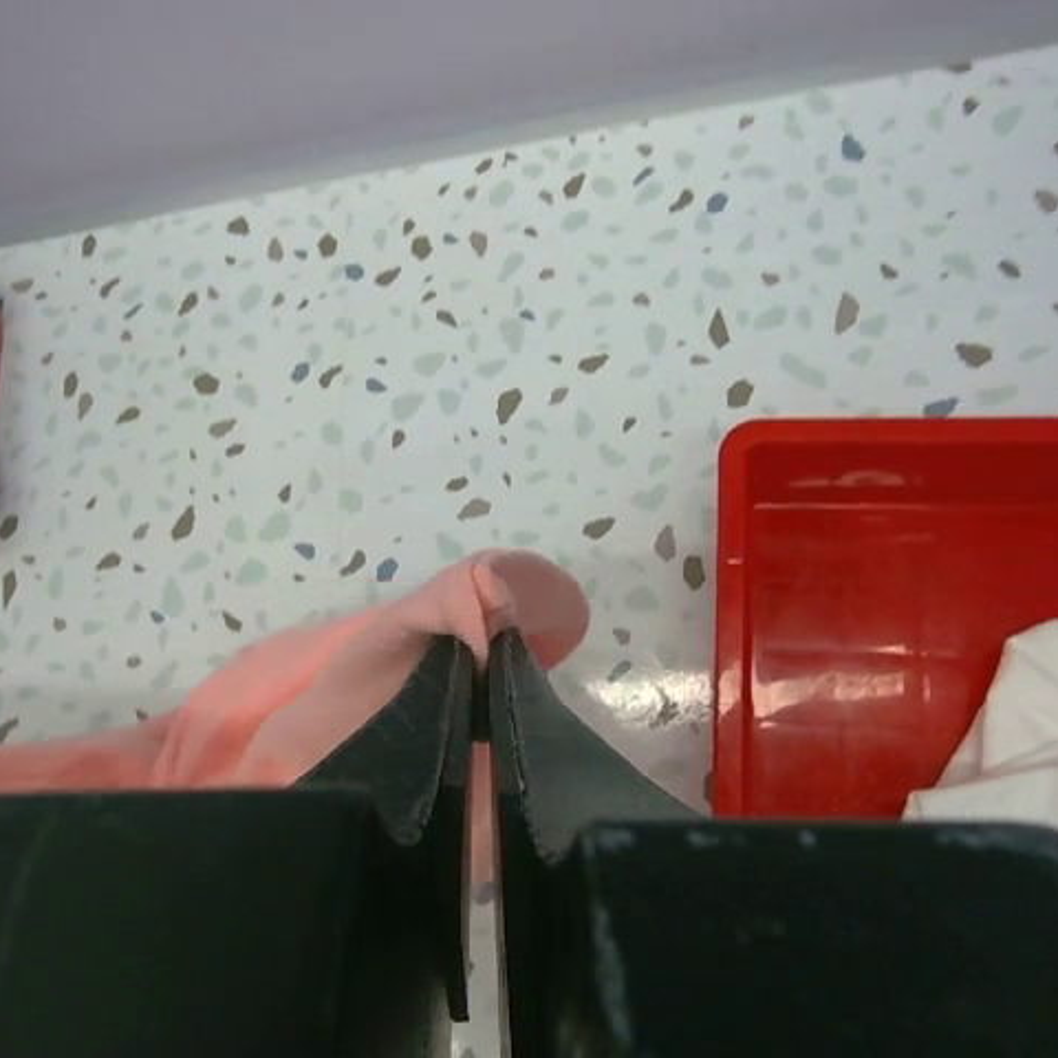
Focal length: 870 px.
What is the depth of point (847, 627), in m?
0.46
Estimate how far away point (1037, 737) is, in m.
0.40
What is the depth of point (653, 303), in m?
0.54
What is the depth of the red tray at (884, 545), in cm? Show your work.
True size ≈ 17.0 cm
Edges: (943, 422), (943, 763)
Apparent size = 763 - 422 = 341 px
Distance from the camera = focal length × true size / apparent size = 870 × 17.0 / 341 = 43.4 cm
